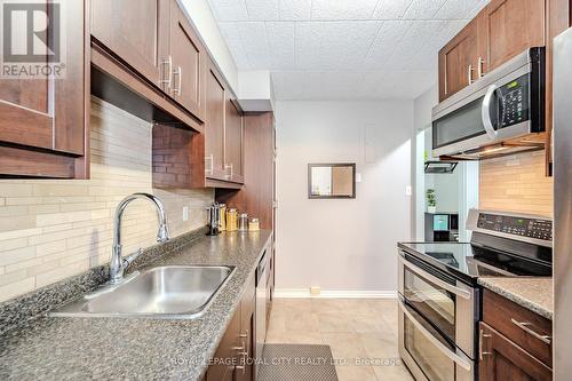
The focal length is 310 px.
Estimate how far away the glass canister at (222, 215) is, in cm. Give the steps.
Edges: (222, 203), (222, 231)
Actual size ≈ 27.2 cm
Size in the image = 231 - 203 = 28 px
Distance = focal length × actual size / size in the image = 310 × 27.2 / 28 = 301.1 cm
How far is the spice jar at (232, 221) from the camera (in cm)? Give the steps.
Edges: (232, 208), (232, 231)
Actual size ≈ 23.3 cm
Size in the image = 231 - 208 = 23 px
Distance = focal length × actual size / size in the image = 310 × 23.3 / 23 = 314.0 cm
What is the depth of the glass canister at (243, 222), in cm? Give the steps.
Edges: (243, 213), (243, 231)
Actual size ≈ 18.2 cm
Size in the image = 231 - 213 = 18 px
Distance = focal length × actual size / size in the image = 310 × 18.2 / 18 = 313.4 cm
